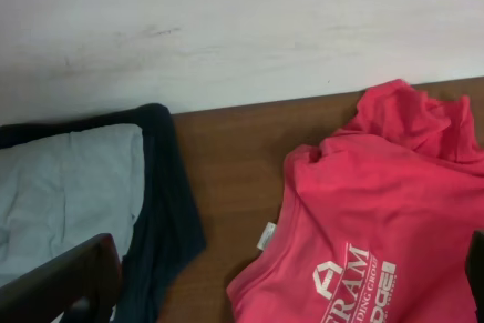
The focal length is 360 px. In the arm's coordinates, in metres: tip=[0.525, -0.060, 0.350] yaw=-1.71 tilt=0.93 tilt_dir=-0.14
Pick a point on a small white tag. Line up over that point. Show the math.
Small white tag: at (270, 226)
Spot straight below the gripper: (291, 295)
Gap right in the image ≈ -0.027 m
Gap up in the image ≈ 0.078 m
Image right, in the arm's axes = (cos(yaw), sin(yaw)) = (cos(-1.71), sin(-1.71)) = (-0.139, -0.990)
Image up, in the arm's axes = (-sin(yaw), cos(yaw)) = (0.990, -0.139)
Move = gap right × image right + gap up × image up = -0.027 × (-0.139, -0.990) + 0.078 × (0.990, -0.139) = (0.081, 0.016) m
Target = tip + move = (0.525, -0.060) + (0.081, 0.016) = (0.606, -0.044) m
Distance to move = √(0.081² + 0.016²) = 0.083 m
Lined up to begin with (within 0.02 m)? 0.083 ≥ 0.02, so no
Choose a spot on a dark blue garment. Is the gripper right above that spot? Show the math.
Dark blue garment: at (167, 244)
Spot straight below the gripper: (291, 295)
Gap right in the image ≈ -0.147 m
Gap up in the image ≈ 0.052 m
Image right, in the arm's axes = (cos(yaw), sin(yaw)) = (cos(-1.71), sin(-1.71)) = (-0.139, -0.990)
Image up, in the arm's axes = (-sin(yaw), cos(yaw)) = (0.990, -0.139)
Move = gap right × image right + gap up × image up = -0.147 × (-0.139, -0.990) + 0.052 × (0.990, -0.139) = (0.072, 0.138) m
Target = tip + move = (0.525, -0.060) + (0.072, 0.138) = (0.597, 0.078) m
Distance to move = √(0.072² + 0.138²) = 0.156 m
Lined up (within 0.02 m)? 0.156 ≥ 0.02, so no
